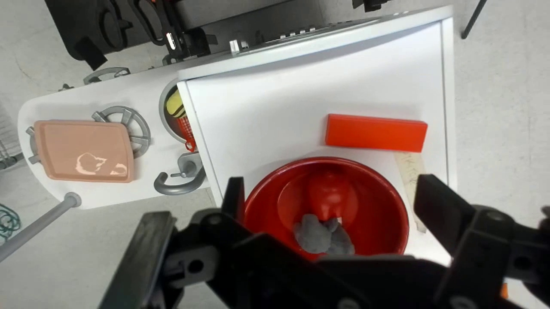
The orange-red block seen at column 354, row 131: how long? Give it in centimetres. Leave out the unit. 9.1
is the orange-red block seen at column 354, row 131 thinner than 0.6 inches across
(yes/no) No.
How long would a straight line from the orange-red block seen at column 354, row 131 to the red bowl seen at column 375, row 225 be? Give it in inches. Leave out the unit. 4.1
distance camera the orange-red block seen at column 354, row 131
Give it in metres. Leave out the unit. 0.299
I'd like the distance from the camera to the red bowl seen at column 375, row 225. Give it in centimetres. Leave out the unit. 32.7
